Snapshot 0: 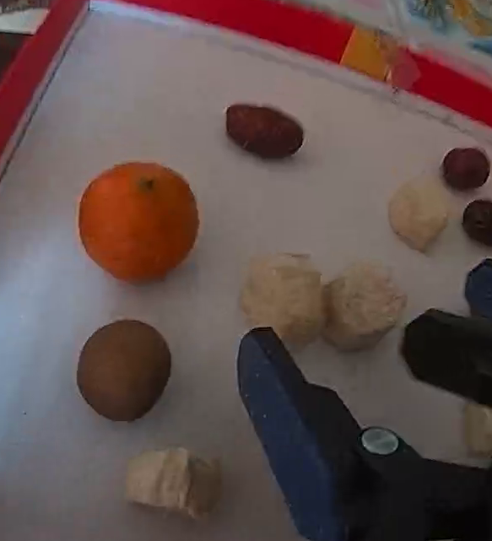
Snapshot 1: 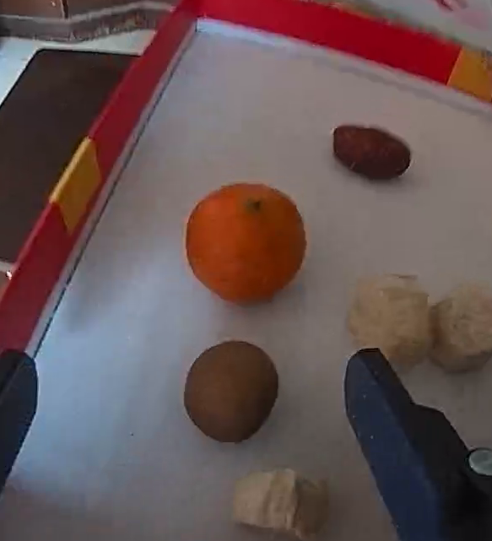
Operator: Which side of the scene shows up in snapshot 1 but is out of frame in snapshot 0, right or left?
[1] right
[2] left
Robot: 2
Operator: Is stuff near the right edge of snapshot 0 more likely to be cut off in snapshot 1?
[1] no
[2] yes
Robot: 2
